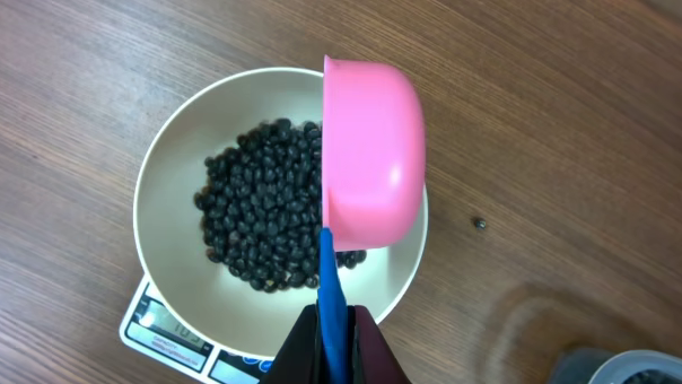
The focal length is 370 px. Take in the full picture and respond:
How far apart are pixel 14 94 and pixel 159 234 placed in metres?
0.212

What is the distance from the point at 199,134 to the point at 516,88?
27.4 centimetres

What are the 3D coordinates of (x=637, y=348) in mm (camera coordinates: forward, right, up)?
(329, 266, -140)

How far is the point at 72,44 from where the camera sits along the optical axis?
30.5cm

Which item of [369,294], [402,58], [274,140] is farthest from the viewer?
[402,58]

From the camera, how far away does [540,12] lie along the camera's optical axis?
13.15 inches

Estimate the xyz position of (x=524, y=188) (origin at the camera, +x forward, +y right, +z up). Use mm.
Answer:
(327, 164, 4)

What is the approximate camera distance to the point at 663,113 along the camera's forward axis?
33.9 cm

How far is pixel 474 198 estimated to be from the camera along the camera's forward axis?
1.063 feet

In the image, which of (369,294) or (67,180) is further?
(67,180)

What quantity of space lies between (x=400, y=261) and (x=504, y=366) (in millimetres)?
178

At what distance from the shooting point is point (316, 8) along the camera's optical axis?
1.052ft

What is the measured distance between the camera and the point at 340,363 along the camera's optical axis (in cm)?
7.1

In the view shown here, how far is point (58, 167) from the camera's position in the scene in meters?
0.301

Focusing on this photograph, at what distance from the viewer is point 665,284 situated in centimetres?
33.3

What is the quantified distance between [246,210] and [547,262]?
0.264 m

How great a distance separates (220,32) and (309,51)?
79mm

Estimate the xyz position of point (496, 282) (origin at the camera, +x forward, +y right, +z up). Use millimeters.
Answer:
(323, 136, -80)

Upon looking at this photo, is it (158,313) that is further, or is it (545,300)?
(545,300)

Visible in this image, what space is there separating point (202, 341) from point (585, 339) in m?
0.329

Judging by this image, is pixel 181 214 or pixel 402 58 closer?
pixel 181 214

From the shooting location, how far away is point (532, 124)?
0.330 meters

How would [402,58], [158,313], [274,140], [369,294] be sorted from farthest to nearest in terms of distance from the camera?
[402,58] → [158,313] → [274,140] → [369,294]
